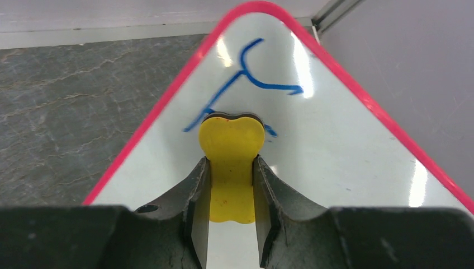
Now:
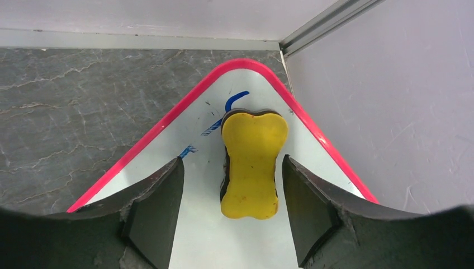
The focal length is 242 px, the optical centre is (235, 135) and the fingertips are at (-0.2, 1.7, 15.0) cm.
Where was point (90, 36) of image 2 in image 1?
[121, 29]
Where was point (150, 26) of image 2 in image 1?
[175, 13]
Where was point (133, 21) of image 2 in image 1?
[159, 10]
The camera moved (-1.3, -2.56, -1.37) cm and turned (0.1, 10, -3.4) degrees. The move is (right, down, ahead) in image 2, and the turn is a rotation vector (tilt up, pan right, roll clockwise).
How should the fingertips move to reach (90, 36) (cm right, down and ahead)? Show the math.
Match in image 1: (121, 29)
Lens distortion: small
With the camera's turn undone = (121, 29) rotated by (-0.1, -10, 3.4) degrees = (72, 10)
Parallax in y = 10 - 36 = -26 px
Pixels from centre = 10 - 135 = -125 px
Depth = (focal length * move down - pixels from centre * move ahead) / parallax = (242 * (-2.56) - (-125) * (-1.37)) / (-26) = (-619.52 - 171.25) / (-26) = -790.77 / (-26) = 30.4 cm
Right of the camera: about -18.5 cm
Down from the camera: about -12.5 cm
Offset = (right, down, depth) - fingertips = (-18.5, -12.5, 30.4) - (-0.2, 1.7, 15.0) = (-18.3, -14.2, 15.4) cm
If I closed now, would that point be between the fingertips? no
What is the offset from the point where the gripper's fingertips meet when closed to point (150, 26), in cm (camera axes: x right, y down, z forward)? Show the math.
Match in image 1: (175, 13)
Lens distortion: small
With the camera's turn undone = (175, 13) rotated by (-0.1, -10, 3.4) degrees = (136, 2)
Parallax in y = 2 - 26 = -24 px
Pixels from centre = 2 - 135 = -133 px
Depth = (focal length * move down - pixels from centre * move ahead) / parallax = (242 * (-2.56) - (-133) * (-1.37)) / (-24) = (-619.52 - 182.21) / (-24) = -801.73 / (-24) = 33.4 cm
Right of the camera: about -11.9 cm
Down from the camera: about -15.1 cm
Offset = (right, down, depth) - fingertips = (-11.9, -15.1, 33.4) - (-0.2, 1.7, 15.0) = (-11.7, -16.8, 18.4) cm
If I closed now, would that point be between the fingertips? no
